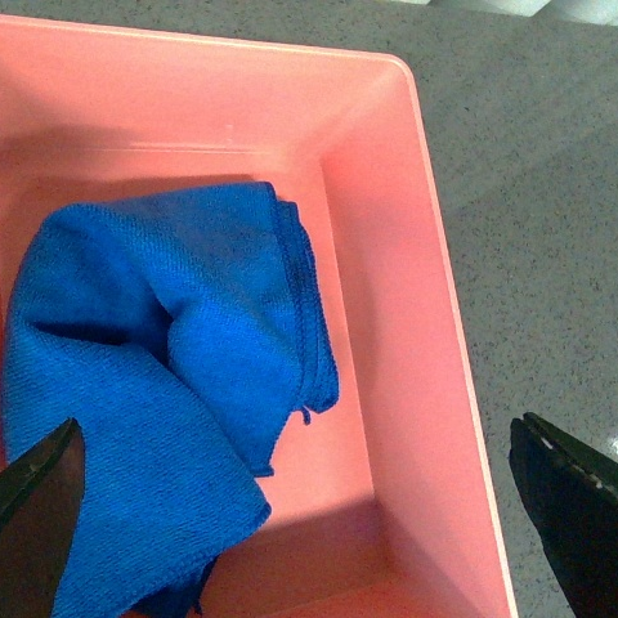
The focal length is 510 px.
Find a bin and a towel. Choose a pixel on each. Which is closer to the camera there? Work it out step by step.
Bin: at (399, 296), depth ≈ 31.7 cm
Towel: at (161, 386), depth ≈ 26.1 cm
Compare the depths: 26.1 < 31.7
Closer: towel
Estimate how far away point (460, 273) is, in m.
0.424
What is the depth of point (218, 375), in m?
0.281
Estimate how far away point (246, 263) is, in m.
0.304
